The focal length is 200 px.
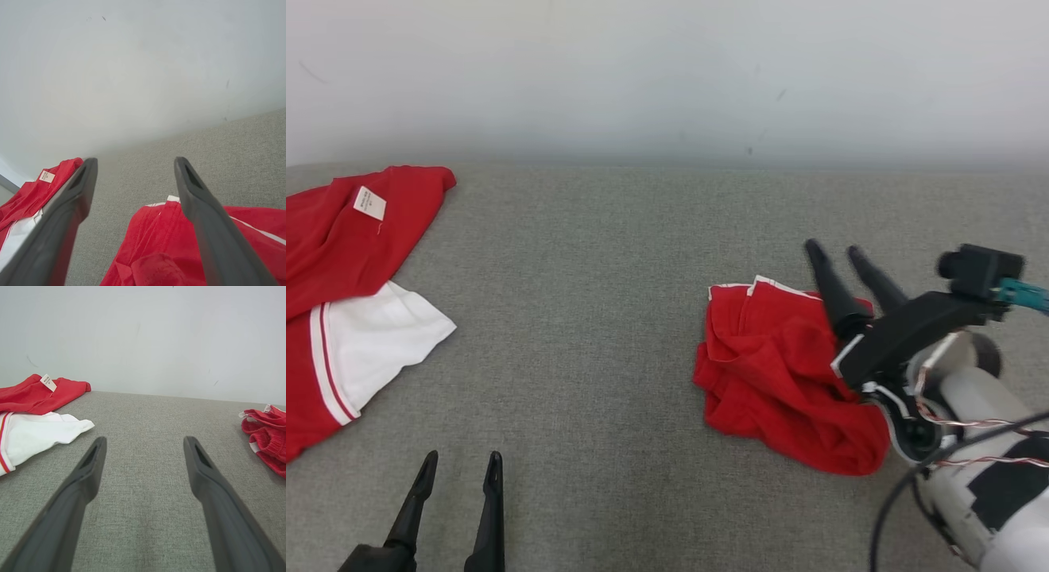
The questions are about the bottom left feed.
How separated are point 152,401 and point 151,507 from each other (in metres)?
0.24

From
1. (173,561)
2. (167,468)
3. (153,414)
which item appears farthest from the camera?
(153,414)

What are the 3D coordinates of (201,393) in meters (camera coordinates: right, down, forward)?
(0.182, -0.113, 0.611)

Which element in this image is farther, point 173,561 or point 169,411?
point 169,411

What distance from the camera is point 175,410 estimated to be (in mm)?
361

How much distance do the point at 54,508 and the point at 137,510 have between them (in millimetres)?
131

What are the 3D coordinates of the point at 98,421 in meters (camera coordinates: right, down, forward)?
(-0.070, -0.013, 0.300)

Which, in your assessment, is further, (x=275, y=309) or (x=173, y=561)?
(x=275, y=309)

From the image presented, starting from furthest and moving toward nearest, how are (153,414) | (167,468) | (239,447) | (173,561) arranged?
1. (153,414)
2. (239,447)
3. (167,468)
4. (173,561)

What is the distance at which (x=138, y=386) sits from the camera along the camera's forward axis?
0.59 meters

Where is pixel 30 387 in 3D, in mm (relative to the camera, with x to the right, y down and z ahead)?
(-204, -76, 343)

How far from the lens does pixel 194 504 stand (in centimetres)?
19.4

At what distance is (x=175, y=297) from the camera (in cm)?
47.6

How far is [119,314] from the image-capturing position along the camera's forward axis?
0.49 m

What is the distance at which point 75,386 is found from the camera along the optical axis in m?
0.40

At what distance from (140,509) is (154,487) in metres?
0.03

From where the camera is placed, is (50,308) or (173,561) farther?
(50,308)

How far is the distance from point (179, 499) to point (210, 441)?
0.377 feet

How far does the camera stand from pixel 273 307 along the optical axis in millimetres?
496

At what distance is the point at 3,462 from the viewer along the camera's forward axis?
186 millimetres

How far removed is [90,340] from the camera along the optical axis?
51.6 cm

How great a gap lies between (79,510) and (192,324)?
1.833ft

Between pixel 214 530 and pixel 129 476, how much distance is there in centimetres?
15.1
